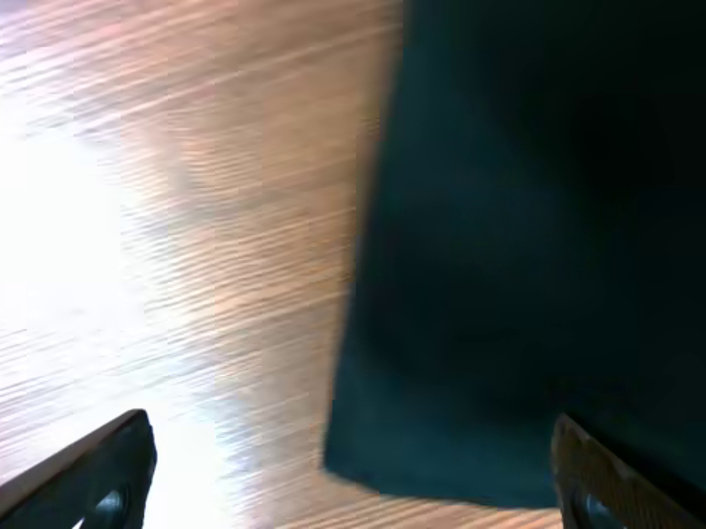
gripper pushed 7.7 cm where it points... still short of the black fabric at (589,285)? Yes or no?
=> Yes
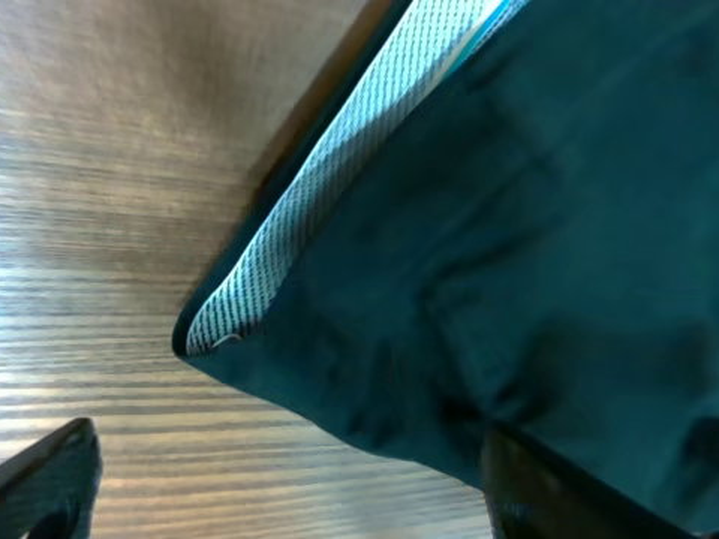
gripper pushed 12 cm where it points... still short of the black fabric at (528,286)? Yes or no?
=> No
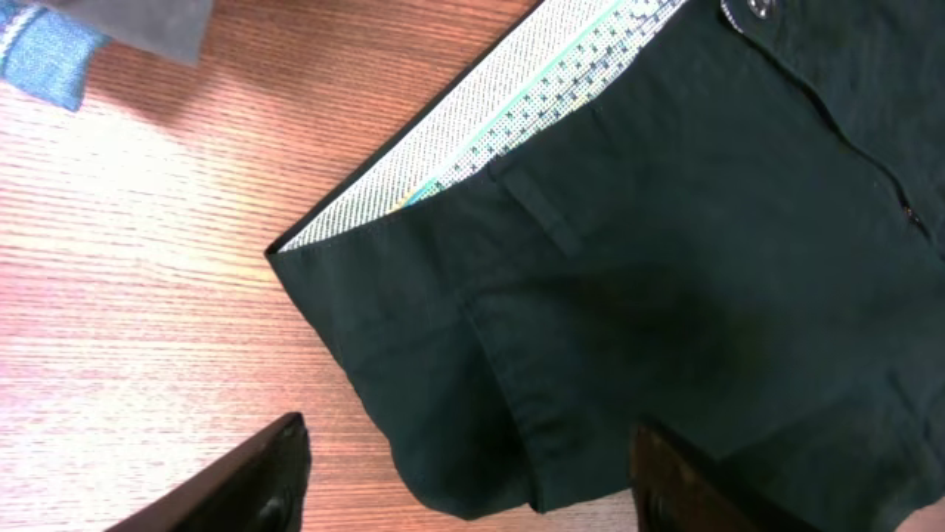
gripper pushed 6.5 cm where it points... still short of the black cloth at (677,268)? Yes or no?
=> Yes
